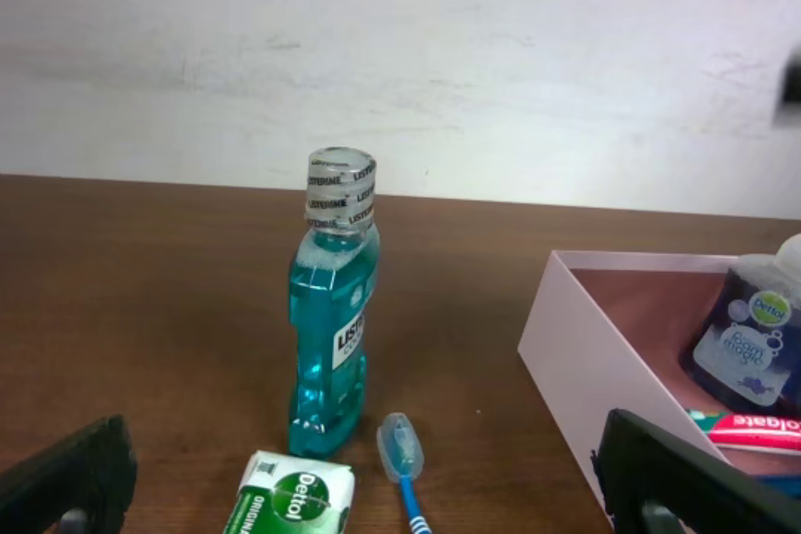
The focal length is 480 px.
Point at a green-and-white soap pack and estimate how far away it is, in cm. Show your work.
Position in the image: (295, 491)
Opposite edges: (240, 491), (349, 510)
Size in pixels = √((349 - 240)² + (510 - 491)²) = 111 px
Physical size ≈ 5.3 cm
Depth = focal length × physical size / size in pixels = 480 × 5.3 / 111 = 22.9 cm
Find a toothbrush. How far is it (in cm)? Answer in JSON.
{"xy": [396, 442], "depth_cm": 27.5}
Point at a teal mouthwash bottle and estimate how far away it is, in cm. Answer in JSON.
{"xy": [337, 252], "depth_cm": 22.4}
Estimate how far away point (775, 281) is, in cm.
31.2
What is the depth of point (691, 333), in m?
0.39
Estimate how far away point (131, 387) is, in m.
0.32
